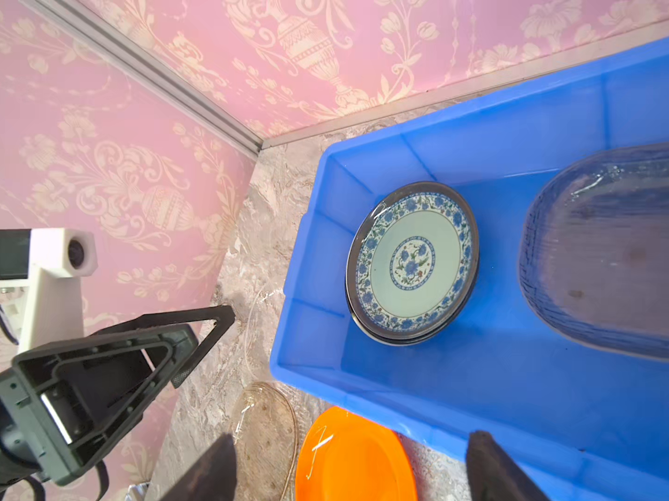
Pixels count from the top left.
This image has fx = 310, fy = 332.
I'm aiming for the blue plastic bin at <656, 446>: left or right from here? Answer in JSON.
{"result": "right"}
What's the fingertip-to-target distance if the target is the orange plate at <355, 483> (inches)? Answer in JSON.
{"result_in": 10.9}
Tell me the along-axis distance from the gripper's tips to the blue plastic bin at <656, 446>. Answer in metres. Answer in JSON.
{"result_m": 0.067}
